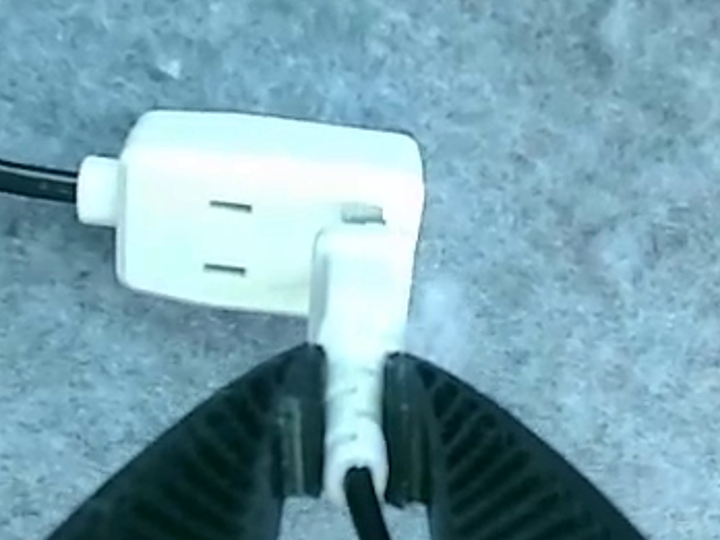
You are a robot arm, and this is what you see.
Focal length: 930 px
(1) So how far is the white two-prong plug at (361, 296) from the spot at (100, 383) (centimetres)? Number only.
Solution: 8.5
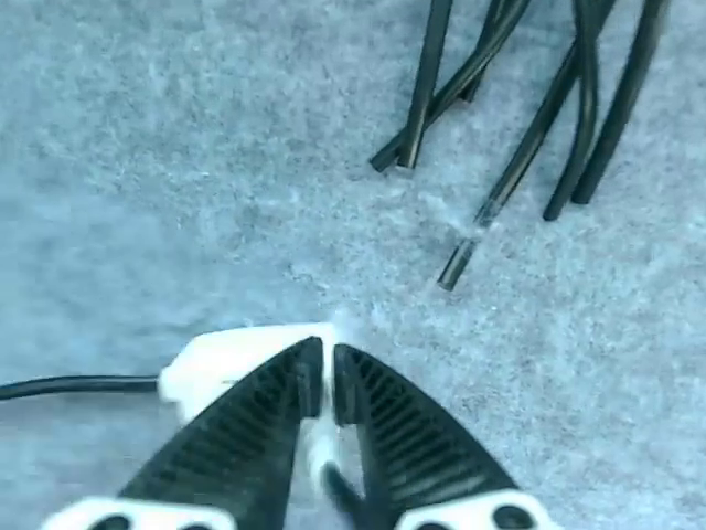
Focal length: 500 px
(2) So how far is the spot at (487, 236) from the spot at (57, 453) (centimetres)? Number only.
Solution: 16.8
